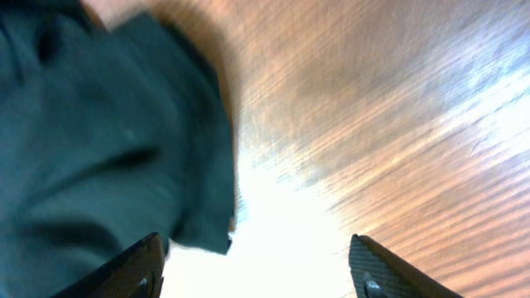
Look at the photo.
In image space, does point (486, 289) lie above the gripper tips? no
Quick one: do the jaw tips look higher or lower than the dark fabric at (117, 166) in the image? lower
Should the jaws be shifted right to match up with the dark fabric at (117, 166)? no
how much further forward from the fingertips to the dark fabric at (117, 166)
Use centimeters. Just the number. 8.6
